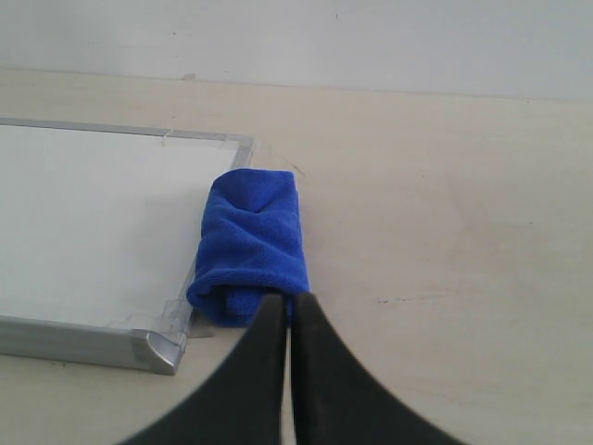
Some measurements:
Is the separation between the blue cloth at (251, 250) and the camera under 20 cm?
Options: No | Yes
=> No
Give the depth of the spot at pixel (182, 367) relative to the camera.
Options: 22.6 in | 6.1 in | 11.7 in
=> 11.7 in
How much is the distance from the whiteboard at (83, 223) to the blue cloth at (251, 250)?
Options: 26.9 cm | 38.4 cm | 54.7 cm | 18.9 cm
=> 18.9 cm
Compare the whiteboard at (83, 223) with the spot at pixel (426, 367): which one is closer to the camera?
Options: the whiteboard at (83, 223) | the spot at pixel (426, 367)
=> the spot at pixel (426, 367)
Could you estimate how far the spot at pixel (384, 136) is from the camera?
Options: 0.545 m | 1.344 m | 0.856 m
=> 0.545 m
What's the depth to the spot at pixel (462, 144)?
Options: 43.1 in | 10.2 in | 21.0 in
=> 21.0 in
